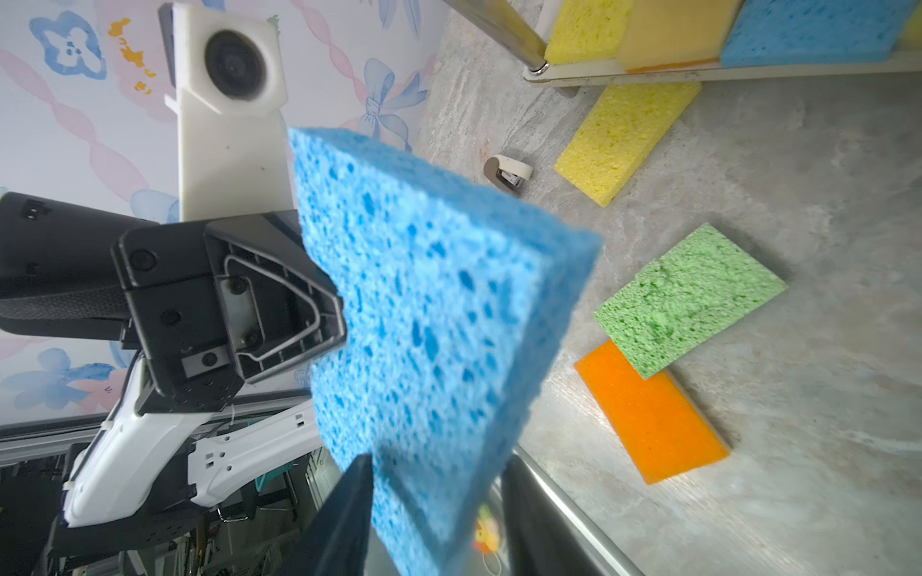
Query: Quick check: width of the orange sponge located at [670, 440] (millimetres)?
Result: 68 millimetres
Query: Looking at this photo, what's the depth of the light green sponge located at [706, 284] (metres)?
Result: 0.26 metres
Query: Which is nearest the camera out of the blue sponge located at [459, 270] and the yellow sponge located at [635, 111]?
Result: The blue sponge
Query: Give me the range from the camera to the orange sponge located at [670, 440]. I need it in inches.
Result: 11 inches
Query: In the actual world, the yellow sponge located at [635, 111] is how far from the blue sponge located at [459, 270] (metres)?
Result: 0.36 metres
